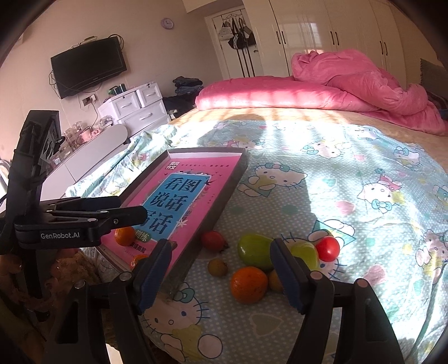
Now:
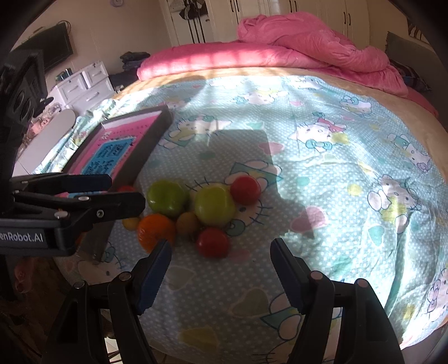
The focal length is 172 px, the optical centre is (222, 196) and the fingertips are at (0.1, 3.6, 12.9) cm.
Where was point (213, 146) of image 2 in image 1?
[294, 201]
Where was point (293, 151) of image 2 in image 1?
[363, 211]
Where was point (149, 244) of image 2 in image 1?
[243, 295]
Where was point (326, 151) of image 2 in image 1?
[387, 211]
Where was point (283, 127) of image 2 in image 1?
[352, 185]
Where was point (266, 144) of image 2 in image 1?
[341, 203]
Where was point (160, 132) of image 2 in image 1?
[239, 176]
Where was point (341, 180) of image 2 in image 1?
[398, 241]
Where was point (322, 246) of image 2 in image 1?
[381, 298]
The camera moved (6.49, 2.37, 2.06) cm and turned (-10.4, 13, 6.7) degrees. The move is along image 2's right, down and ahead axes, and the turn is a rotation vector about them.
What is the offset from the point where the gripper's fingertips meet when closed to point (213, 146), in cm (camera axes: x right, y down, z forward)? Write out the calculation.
Same point in image 1: (294, 201)
Lens distortion: too large to triangulate
Estimated depth ≈ 24.8 cm
Right of the camera = (x − centre x) × depth ÷ focal length = (213 − 222) × 24.8 ÷ 172 = -1.3 cm
Down from the camera = (y − centre y) × depth ÷ focal length = (146 − 196) × 24.8 ÷ 172 = -7.2 cm
From the fingertips = (right, down, depth) − fingertips = (-1.3, -7.2, 24.8) − (0.1, 3.6, 12.9) = (-1.4, -10.8, 11.9) cm
If I closed now, would that point be between the fingertips? no
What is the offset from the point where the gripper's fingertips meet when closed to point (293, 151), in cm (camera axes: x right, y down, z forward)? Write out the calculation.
Same point in image 1: (363, 211)
Lens distortion: too large to triangulate
Estimated depth ≈ 21.8 cm
Right of the camera ≈ 9.9 cm
Down from the camera ≈ -6.2 cm
From the fingertips = (right, down, depth) − fingertips = (9.9, -6.2, 21.8) − (0.1, 3.6, 12.9) = (9.8, -9.8, 8.9) cm
If I closed now, would that point be between the fingertips? no
